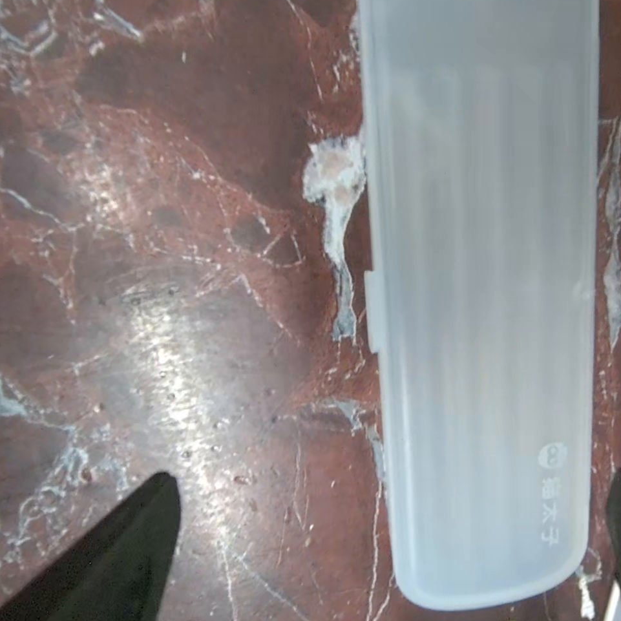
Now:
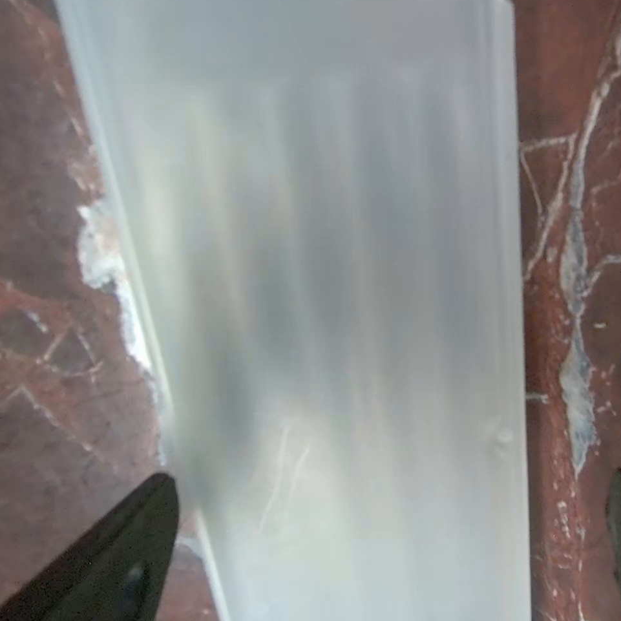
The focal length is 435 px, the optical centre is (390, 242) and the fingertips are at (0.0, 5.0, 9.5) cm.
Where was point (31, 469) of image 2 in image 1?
[236, 341]
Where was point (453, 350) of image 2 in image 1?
[551, 250]
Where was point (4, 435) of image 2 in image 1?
[221, 313]
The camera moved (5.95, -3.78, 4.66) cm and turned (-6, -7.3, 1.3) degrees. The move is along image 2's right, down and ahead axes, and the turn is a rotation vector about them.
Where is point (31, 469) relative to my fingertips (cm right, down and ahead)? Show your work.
Same point in image 1: (236, 341)
Lens distortion: small
With the camera's turn undone = (236, 341) rotated by (6, 7.3, -1.3) degrees = (300, 294)
Shift in x = 300 - 31 = 269 px
Pixels from centre = 300 - 390 = -90 px
Depth = (focal length × move right - pixels from centre × move ahead) / shift = (435 × 5.95 - (-90) × 4.66) / 269 = (2588.25 - (-419.4)) / 269 = 3007.65 / 269 = 11.2 cm
Right of the camera ≈ -9.3 cm
Down from the camera ≈ 5.5 cm
From the fingertips = (right, down, depth) - fingertips = (-9.3, 5.5, 11.2) - (0.0, 5.0, 9.5) = (-9.3, 0.5, 1.7) cm
Would closing now pinch that exact spot? no
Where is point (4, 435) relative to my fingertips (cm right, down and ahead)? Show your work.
Same point in image 1: (221, 313)
Lens distortion: small
With the camera's turn undone = (221, 313) rotated by (6, 7.3, -1.3) degrees = (285, 268)
Shift in x = 285 - 4 = 281 px
Pixels from centre = 285 - 390 = -105 px
Depth = (focal length × move right - pixels from centre × move ahead) / shift = (435 × 5.95 - (-105) × 4.66) / 281 = (2588.25 - (-489.3)) / 281 = 3077.55 / 281 = 11.0 cm
Right of the camera ≈ -9.8 cm
Down from the camera ≈ 4.6 cm
From the fingertips = (right, down, depth) - fingertips = (-9.8, 4.6, 11.0) - (0.0, 5.0, 9.5) = (-9.8, -0.4, 1.5) cm
Would closing now pinch that exact spot? no
